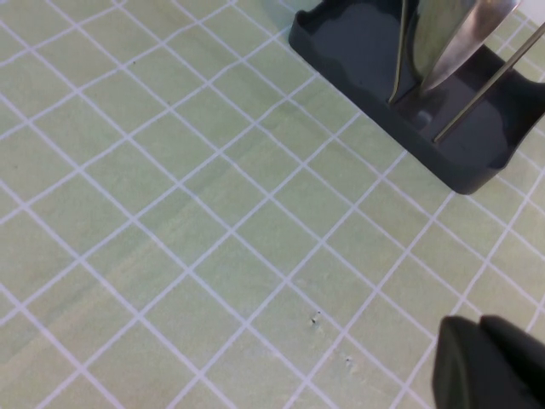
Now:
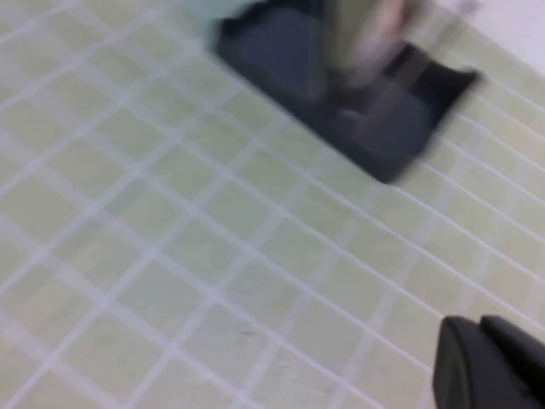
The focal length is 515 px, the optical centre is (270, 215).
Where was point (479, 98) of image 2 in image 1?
out of view
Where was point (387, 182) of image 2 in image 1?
[460, 192]
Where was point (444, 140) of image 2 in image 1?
[523, 156]
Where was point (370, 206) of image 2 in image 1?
[442, 214]
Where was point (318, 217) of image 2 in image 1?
[388, 219]
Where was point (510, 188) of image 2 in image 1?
out of view
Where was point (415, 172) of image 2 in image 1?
[492, 185]
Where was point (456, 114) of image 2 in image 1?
[540, 131]
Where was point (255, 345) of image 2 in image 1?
[317, 335]
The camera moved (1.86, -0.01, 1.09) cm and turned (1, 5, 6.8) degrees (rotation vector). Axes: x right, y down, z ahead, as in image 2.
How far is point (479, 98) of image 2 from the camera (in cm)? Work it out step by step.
Same point in image 1: out of view, so can't triangulate
Depth by eye ≈ 49.2 cm
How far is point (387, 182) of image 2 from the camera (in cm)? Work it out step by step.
Same point in image 1: (460, 192)
Lens distortion: small
Without the rotation = (460, 192) rotated by (-1, -5, -6.8) degrees = (407, 182)
Parallax in x = 407 - 387 = 20 px
Pixels from centre = 407 - 270 = 137 px
Depth = (focal length * move right - pixels from centre * move ahead) / parallax = (515 * 1.86 - 137 * 1.09) / 20 = (957.9 - 149.33) / 20 = 808.57 / 20 = 40.4 cm
